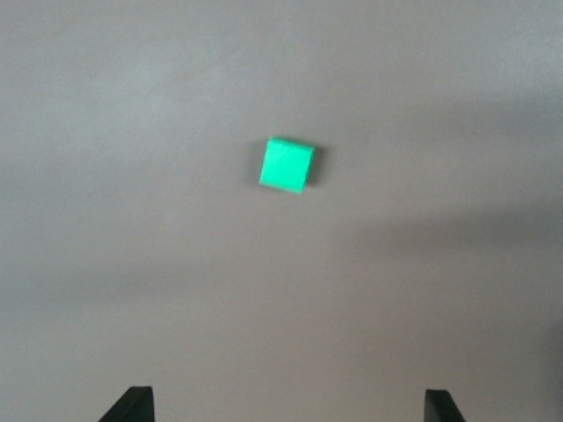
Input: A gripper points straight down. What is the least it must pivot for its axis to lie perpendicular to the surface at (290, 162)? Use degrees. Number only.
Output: 3
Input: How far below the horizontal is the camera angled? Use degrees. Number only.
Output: 76
